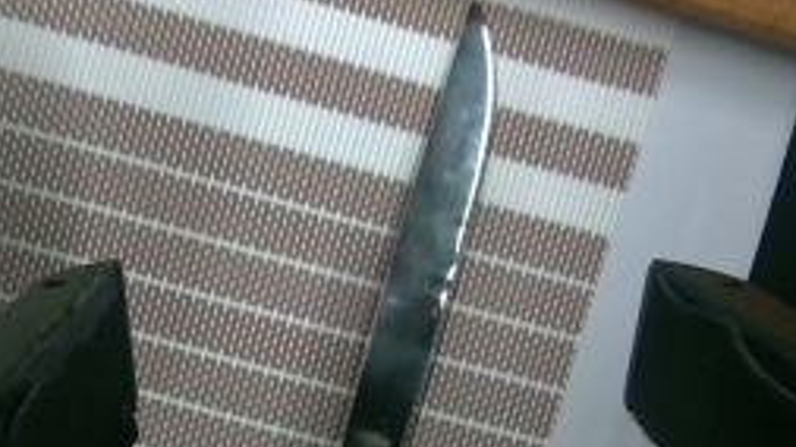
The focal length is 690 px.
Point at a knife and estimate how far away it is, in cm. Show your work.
Pixel: (407, 376)
Endpoints: (366, 352), (427, 370)
Size in pixels = √((427 − 366)² + (370 − 352)²) = 64 px
Actual size ≈ 1.4 cm
Depth = focal length × actual size / size in pixels = 690 × 1.4 / 64 = 15.1 cm
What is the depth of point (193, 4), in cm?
15.3
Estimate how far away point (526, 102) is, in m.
0.156
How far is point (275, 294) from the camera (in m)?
0.157
